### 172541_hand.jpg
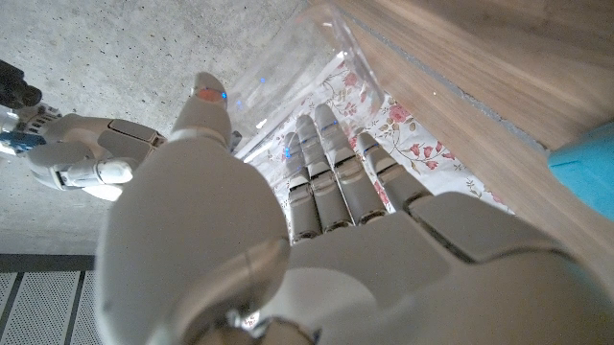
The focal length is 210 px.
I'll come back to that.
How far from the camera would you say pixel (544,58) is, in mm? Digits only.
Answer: 122
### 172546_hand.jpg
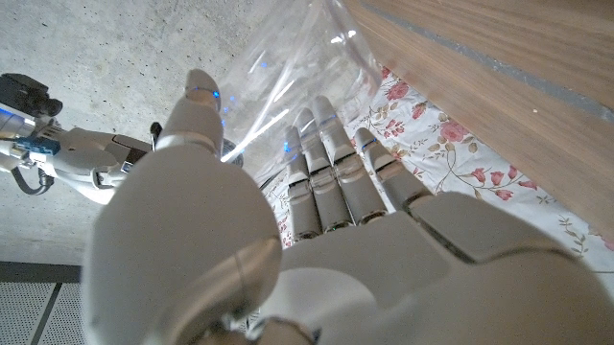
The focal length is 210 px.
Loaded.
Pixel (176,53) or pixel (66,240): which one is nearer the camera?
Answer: pixel (176,53)
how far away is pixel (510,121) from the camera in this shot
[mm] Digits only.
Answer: 287
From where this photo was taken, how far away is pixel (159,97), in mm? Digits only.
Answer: 636
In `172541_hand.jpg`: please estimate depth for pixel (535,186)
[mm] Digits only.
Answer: 237
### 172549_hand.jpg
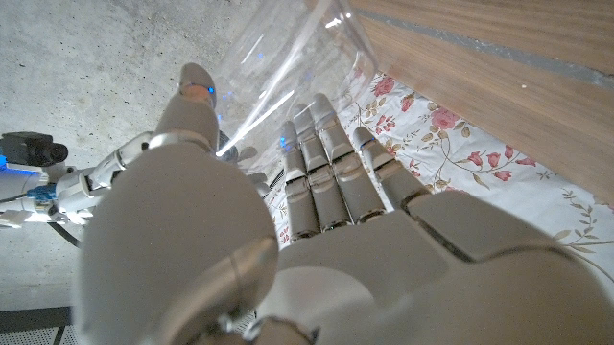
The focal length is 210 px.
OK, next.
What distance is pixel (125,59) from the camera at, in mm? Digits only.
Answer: 531
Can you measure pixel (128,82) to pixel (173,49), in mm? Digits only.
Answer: 145
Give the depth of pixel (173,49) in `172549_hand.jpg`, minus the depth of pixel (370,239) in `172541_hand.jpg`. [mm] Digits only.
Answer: 488
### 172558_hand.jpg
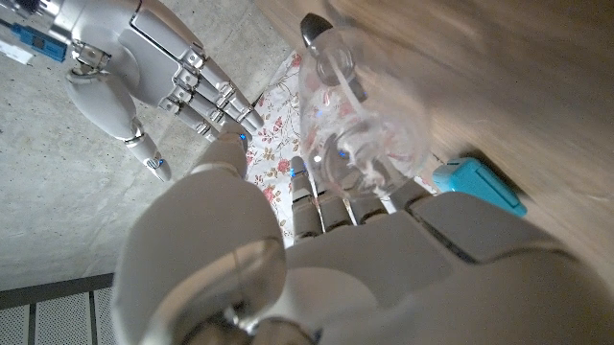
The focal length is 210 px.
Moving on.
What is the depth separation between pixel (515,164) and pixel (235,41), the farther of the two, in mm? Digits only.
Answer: 606
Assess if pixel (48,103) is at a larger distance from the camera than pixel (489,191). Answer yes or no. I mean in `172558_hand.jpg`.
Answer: Yes
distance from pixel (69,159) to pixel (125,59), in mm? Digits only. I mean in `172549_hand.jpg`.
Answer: 325
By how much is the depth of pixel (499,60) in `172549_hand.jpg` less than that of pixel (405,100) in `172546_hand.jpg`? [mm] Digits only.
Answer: 376
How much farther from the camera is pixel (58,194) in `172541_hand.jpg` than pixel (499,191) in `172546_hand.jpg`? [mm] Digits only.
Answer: 398
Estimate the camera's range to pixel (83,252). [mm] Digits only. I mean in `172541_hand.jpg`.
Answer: 1034
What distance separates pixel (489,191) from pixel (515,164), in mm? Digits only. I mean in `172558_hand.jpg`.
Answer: 29
